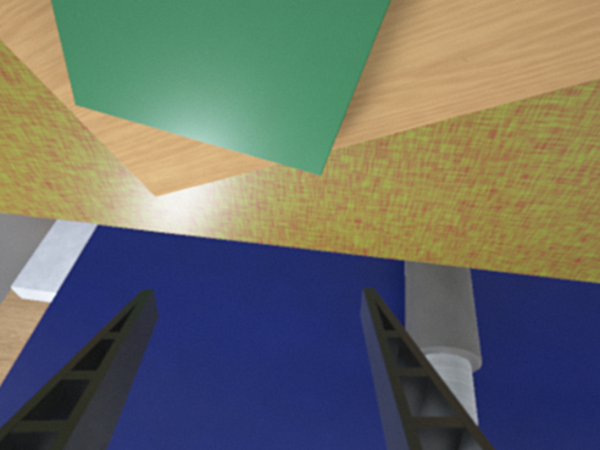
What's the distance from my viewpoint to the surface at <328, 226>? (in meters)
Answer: 0.374 meters
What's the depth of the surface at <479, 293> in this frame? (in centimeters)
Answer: 65.3 centimeters
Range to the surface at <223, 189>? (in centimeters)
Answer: 35.7 centimeters
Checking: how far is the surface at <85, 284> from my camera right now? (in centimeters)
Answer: 67.1 centimeters
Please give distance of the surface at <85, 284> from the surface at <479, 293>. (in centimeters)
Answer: 63.7 centimeters
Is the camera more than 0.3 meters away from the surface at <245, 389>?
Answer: yep
